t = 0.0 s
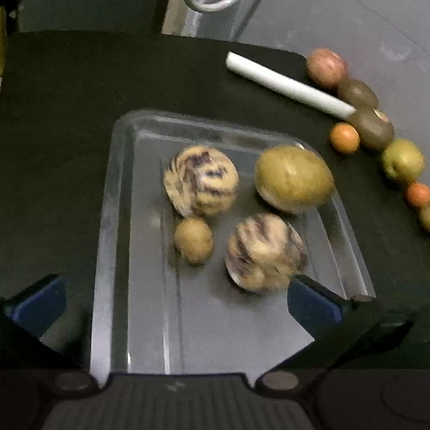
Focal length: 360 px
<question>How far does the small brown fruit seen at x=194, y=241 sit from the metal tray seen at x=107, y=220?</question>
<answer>Approx. 5.9 centimetres</answer>
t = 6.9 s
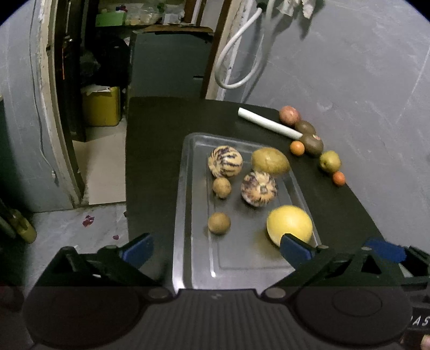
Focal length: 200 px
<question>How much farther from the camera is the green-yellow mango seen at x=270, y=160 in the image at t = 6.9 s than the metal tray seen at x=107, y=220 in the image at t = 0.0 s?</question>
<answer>8.5 centimetres</answer>
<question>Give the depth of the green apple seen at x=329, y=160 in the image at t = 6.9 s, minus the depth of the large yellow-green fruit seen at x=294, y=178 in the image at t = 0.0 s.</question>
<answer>13.1 centimetres</answer>
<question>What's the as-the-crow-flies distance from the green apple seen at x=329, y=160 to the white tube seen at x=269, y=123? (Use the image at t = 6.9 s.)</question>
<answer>Approx. 18.1 centimetres</answer>
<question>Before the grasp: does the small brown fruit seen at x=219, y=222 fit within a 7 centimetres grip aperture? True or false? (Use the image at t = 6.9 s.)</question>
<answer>True</answer>
